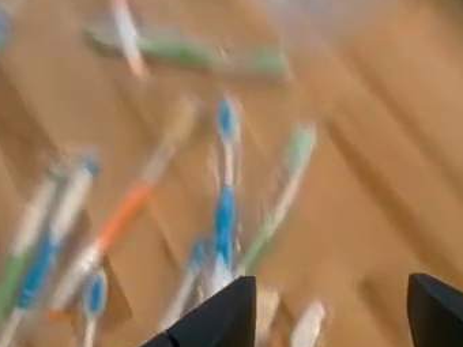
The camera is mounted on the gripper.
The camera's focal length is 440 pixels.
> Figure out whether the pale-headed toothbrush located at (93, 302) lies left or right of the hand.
left
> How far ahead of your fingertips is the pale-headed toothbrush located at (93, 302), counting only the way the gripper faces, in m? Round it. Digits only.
0.16
